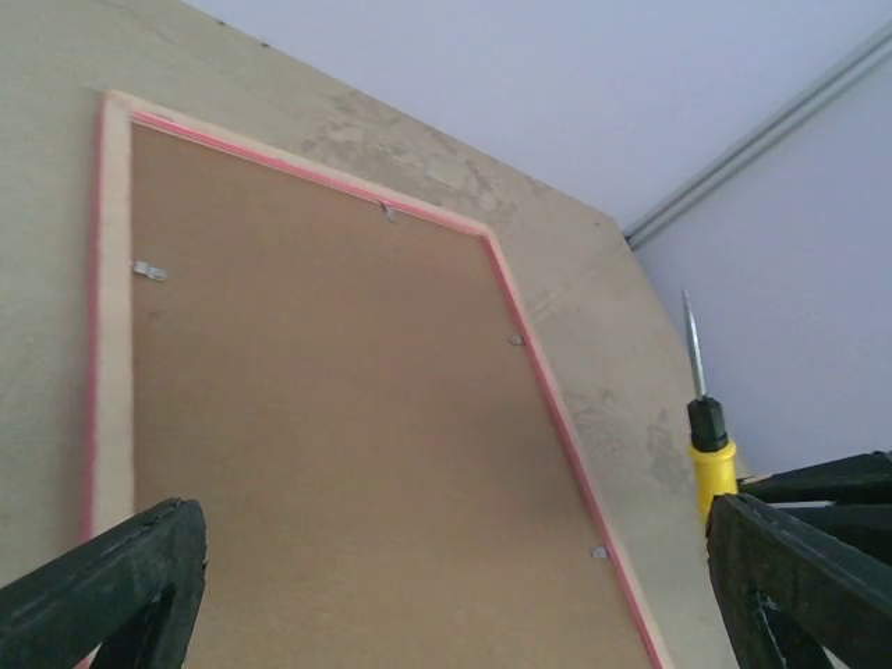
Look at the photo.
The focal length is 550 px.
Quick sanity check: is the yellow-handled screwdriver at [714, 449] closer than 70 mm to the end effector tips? No.
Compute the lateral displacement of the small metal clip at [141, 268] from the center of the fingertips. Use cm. 16.2 left
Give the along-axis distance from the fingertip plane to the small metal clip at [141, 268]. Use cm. 19.5
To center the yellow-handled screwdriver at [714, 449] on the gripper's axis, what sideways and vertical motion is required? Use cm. 10.5 right / 6.3 down
